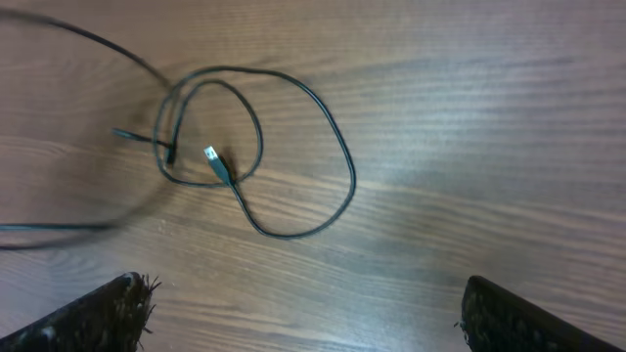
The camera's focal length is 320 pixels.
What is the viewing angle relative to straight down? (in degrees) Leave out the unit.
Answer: 20
